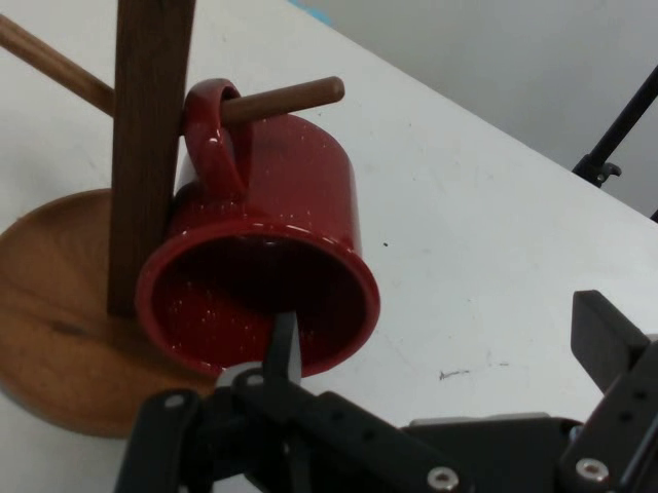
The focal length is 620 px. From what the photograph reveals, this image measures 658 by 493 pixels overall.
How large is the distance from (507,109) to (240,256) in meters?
0.748

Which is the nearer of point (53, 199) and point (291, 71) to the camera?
point (53, 199)

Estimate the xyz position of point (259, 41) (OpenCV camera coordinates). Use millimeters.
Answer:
(-59, -173, 528)

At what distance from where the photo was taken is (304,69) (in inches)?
20.61

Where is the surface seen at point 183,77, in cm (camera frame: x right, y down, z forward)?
(-5.0, -5.8, 21.4)

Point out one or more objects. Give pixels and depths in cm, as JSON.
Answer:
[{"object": "red mug", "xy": [279, 216], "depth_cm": 23.1}, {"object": "brown wooden mug tree", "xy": [149, 134], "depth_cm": 22.8}]

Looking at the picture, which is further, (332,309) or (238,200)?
(332,309)

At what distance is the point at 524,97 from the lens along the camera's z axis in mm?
944

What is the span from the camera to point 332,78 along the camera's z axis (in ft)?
0.731

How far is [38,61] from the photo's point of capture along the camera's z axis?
0.215 m

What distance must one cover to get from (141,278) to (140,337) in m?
0.085

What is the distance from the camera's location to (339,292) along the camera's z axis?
0.294 m

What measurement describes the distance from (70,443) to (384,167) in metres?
0.290

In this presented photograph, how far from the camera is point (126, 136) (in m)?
0.228

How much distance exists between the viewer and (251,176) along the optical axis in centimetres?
24.5

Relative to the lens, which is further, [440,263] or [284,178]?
[440,263]

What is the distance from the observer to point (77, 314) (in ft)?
1.011

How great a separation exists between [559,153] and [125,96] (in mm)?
885
